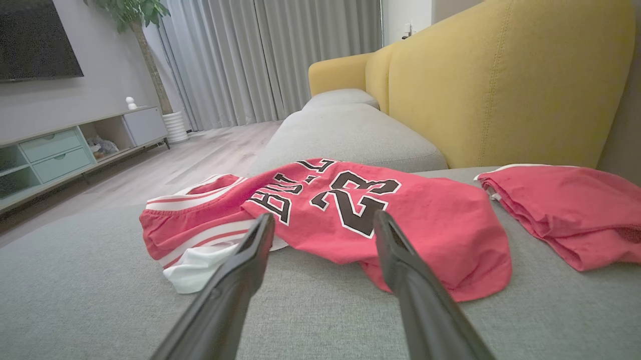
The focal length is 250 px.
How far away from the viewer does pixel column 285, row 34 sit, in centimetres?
322.2 cm
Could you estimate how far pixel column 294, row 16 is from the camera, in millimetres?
3125 mm
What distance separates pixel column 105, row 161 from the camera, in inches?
80.8 in
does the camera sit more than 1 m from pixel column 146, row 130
yep
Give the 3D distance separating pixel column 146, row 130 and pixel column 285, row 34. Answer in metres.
2.098 m
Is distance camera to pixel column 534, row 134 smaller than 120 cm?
yep
